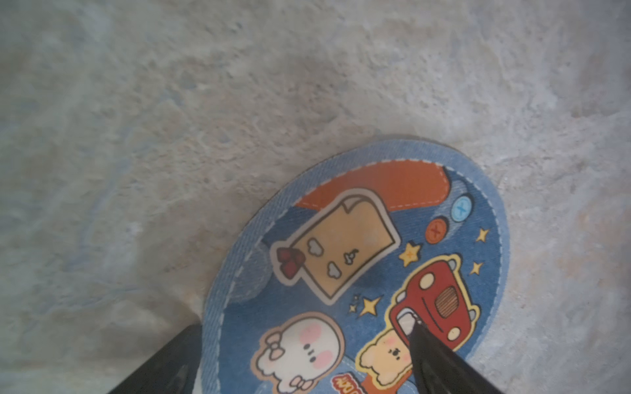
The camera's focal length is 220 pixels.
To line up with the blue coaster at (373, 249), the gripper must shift right.
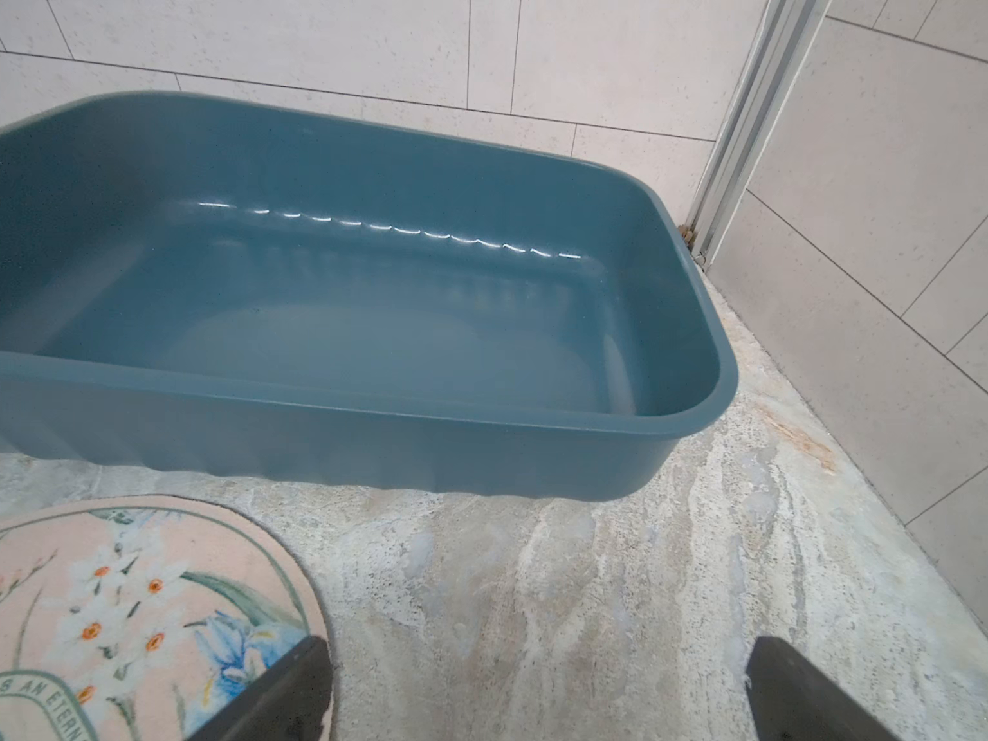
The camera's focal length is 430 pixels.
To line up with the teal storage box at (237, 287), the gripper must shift left.
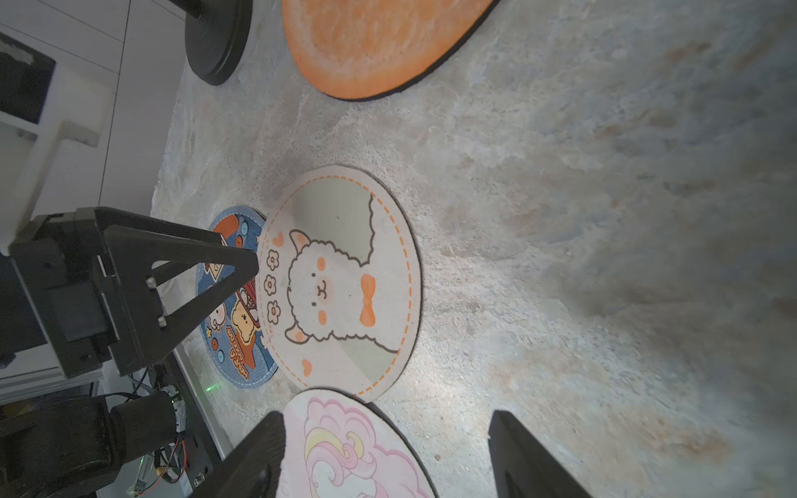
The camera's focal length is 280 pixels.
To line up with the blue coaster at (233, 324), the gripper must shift left.
